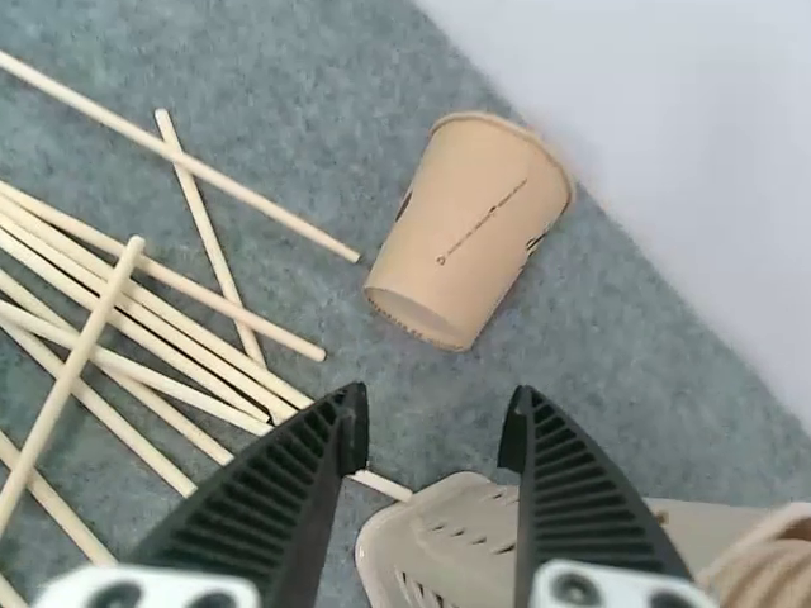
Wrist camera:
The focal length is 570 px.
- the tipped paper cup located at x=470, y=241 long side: 10 cm.
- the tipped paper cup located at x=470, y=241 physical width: 6 cm.
